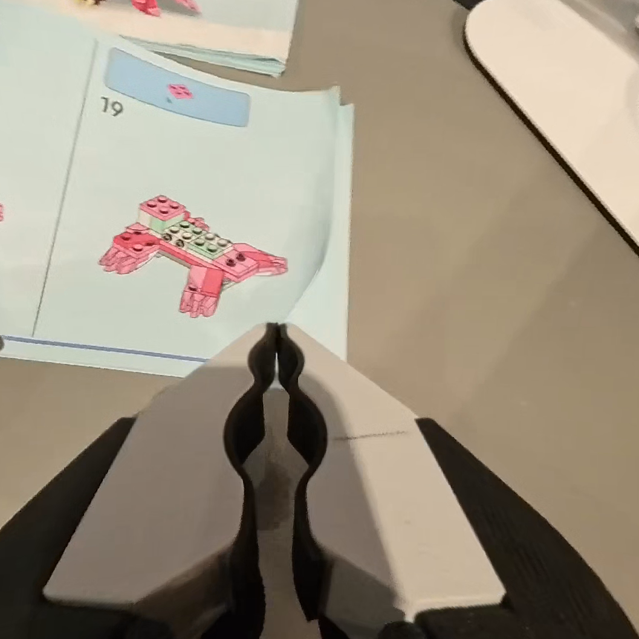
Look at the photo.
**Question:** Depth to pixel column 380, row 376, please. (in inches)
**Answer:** Around 6.6 inches.

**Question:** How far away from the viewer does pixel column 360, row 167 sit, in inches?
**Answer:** Roughly 8.0 inches.

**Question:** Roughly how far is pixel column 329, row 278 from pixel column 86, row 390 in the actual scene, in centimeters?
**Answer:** They're about 9.1 centimeters apart.

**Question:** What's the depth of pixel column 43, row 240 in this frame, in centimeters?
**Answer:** Depth: 16.1 centimeters.

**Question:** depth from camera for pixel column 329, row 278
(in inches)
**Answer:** Maybe 7.1 inches.

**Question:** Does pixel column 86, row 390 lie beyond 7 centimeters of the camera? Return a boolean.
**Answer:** true

